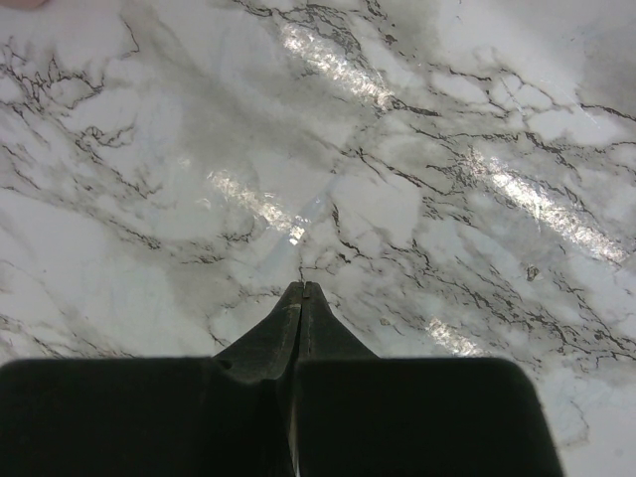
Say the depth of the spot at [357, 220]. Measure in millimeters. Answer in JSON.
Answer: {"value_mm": 181}
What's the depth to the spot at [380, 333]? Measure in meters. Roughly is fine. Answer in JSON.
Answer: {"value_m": 0.19}
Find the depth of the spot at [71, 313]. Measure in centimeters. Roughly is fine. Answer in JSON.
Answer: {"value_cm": 23}
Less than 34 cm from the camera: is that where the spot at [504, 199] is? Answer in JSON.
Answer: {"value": true}
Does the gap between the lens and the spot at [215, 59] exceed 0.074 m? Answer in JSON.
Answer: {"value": true}
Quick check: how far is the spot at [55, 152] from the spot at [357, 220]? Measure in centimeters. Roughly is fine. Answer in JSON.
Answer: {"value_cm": 16}
